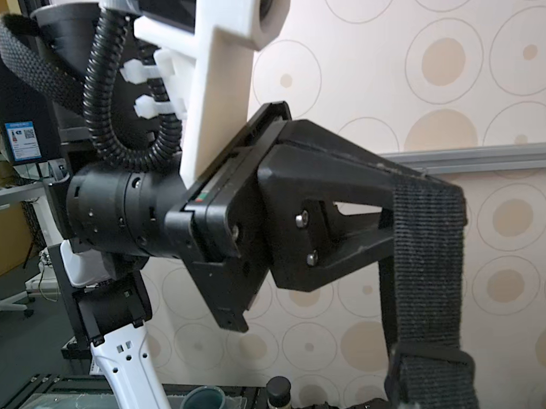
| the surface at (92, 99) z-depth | 0.164 metres |
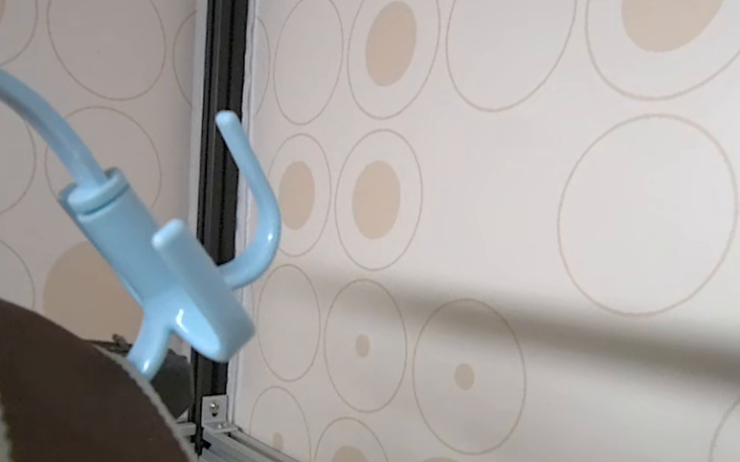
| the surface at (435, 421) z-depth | 0.462 metres |
